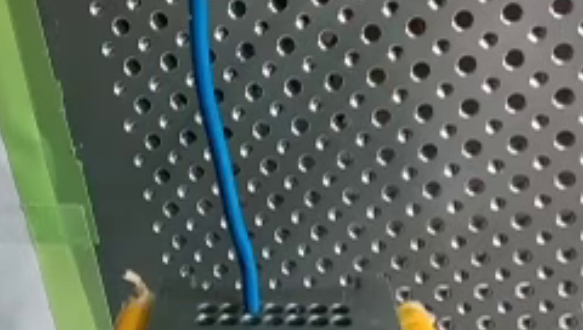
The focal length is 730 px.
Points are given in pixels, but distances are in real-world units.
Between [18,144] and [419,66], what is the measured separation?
0.717ft

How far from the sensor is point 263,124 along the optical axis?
37.0 centimetres

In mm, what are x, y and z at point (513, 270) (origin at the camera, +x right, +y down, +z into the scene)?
(112, 53, 371)

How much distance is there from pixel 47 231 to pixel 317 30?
0.199 metres

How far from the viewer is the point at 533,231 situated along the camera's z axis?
36.1 cm

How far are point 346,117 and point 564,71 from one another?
10.0 centimetres

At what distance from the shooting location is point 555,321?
37.7cm

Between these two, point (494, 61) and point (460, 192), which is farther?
point (460, 192)

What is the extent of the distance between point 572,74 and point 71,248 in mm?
281

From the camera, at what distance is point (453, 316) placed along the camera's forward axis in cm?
38.8

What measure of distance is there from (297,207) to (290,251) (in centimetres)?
2.7

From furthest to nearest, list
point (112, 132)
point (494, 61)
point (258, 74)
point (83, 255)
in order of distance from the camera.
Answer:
point (83, 255) → point (112, 132) → point (258, 74) → point (494, 61)

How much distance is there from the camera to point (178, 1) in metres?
0.352

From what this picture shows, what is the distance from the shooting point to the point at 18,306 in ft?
1.471

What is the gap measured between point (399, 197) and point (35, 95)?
19.7cm

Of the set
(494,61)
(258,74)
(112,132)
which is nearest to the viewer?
(494,61)

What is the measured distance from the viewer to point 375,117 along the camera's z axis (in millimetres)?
355

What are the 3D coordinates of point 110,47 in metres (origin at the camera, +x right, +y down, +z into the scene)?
(-0.091, -0.059, 0.370)

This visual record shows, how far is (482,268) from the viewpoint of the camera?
0.373m

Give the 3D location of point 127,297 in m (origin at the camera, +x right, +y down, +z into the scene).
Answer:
(-0.097, 0.078, 0.426)

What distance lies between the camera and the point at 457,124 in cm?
34.7

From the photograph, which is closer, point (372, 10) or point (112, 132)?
point (372, 10)

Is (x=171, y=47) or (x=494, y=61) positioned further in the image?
(x=171, y=47)
